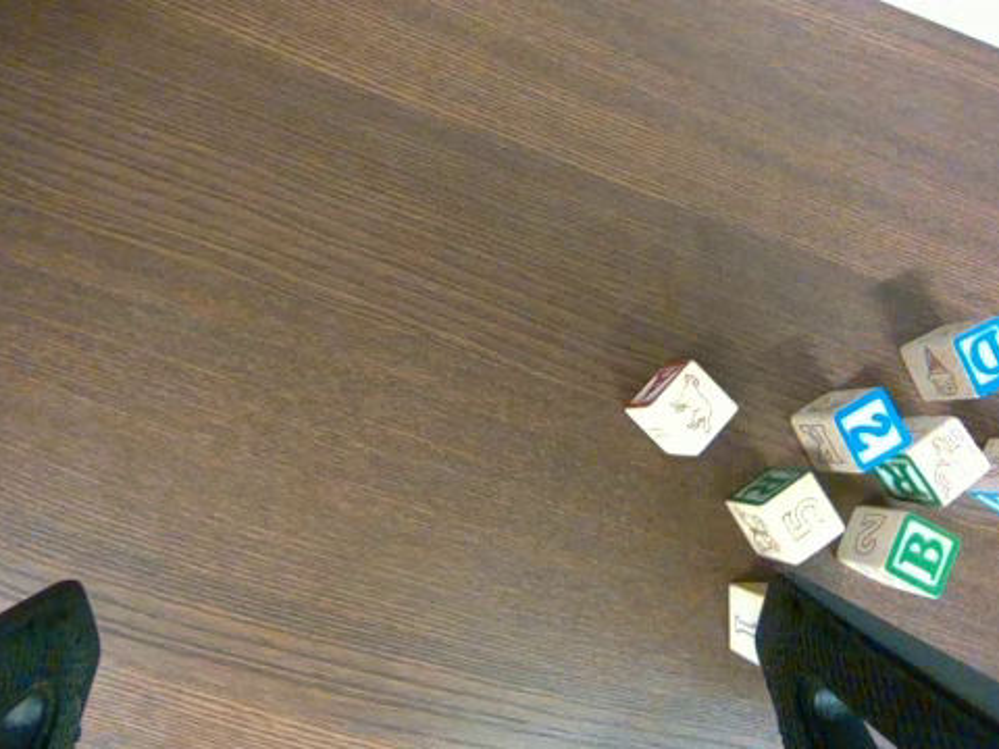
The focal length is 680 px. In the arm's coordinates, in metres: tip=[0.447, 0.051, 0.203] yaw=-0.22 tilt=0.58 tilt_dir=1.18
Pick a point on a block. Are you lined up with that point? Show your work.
Block: at (683, 408)
Going straight down, the gripper lands at: (377, 505)
Offset right in the image ≈ 0.131 m
Offset up in the image ≈ 0.044 m
Image right, in the arm's axes = (cos(yaw), sin(yaw)) = (cos(-0.22), sin(-0.22)) = (0.976, -0.218)
Image up, in the arm's axes = (-sin(yaw), cos(yaw)) = (0.218, 0.976)
Move = offset right × image right + offset up × image up = 0.131 × (0.976, -0.218) + 0.044 × (0.218, 0.976) = (0.137, 0.014) m
Target = tip + move = (0.447, 0.051) + (0.137, 0.014) = (0.584, 0.065) m
Length of the move = √(0.137² + 0.014²) = 0.138 m
Lined up (within 0.02 m)? 0.138 ≥ 0.02, so no
